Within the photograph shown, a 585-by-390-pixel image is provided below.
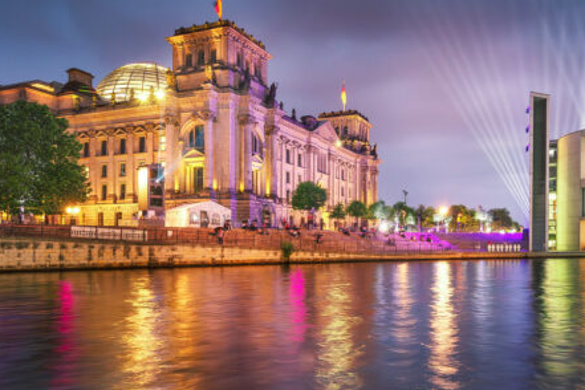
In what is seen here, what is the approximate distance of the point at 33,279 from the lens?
29033 mm

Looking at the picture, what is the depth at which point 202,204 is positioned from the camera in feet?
180

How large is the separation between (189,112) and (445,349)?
71.2 m

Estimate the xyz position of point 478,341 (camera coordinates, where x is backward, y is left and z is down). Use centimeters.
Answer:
(-1001, -402, 317)

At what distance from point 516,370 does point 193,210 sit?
4872 cm

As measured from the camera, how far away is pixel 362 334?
10.9 m

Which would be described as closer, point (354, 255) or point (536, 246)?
point (354, 255)

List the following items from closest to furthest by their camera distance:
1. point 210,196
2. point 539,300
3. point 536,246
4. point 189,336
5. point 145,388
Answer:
point 145,388 < point 189,336 < point 539,300 < point 536,246 < point 210,196

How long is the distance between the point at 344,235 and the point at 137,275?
31520mm

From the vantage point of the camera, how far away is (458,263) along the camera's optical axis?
137ft

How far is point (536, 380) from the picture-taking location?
7.10 meters

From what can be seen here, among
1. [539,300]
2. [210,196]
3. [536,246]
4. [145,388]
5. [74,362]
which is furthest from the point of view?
[210,196]

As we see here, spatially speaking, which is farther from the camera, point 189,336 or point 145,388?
point 189,336

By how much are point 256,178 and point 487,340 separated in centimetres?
6993

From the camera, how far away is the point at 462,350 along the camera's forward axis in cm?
919

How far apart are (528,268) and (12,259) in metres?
35.8

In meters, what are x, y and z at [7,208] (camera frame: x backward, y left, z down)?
(-44.00, 23.38, 1.27)

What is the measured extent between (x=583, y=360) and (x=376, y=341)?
4.02m

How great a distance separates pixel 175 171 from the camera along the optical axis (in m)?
76.2

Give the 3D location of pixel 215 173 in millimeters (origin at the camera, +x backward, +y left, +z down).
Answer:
(-73895, 10951, -3102)

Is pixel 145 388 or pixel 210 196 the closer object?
pixel 145 388

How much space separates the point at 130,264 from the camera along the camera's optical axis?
3736cm

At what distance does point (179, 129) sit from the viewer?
77.1 meters
